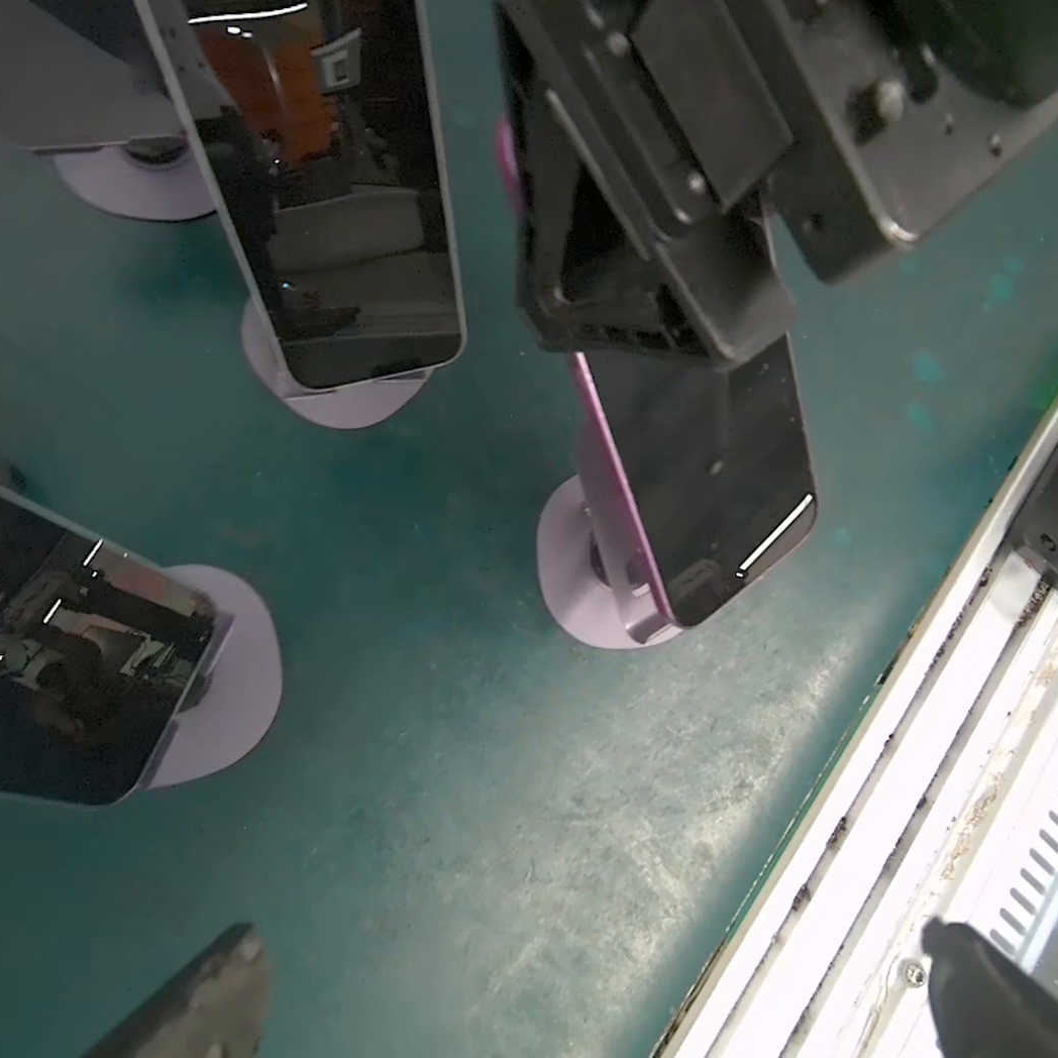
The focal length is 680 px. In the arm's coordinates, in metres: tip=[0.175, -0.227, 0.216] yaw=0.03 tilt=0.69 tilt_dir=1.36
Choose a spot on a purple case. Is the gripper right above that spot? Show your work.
Purple case: at (709, 462)
Going straight down, the gripper lands at: (491, 810)
Error right in the image ~ 0.053 m
Error up in the image ~ 0.105 m
Image right, in the arm's axes = (cos(yaw), sin(yaw)) = (cos(0.03), sin(0.03)) = (1.000, 0.030)
Image up, in the arm's axes = (-sin(yaw), cos(yaw)) = (-0.030, 1.000)
Move = error right * image right + error up * image up = 0.053 * (1.000, 0.030) + 0.105 * (-0.030, 1.000) = (0.050, 0.107) m
New position = tip + move = (0.175, -0.227) + (0.050, 0.107) = (0.225, -0.120) m
Length of the move = sqrt(0.050**2 + 0.107**2) = 0.118 m
Lined up (within 0.02 m)? 0.118 >= 0.02, so no
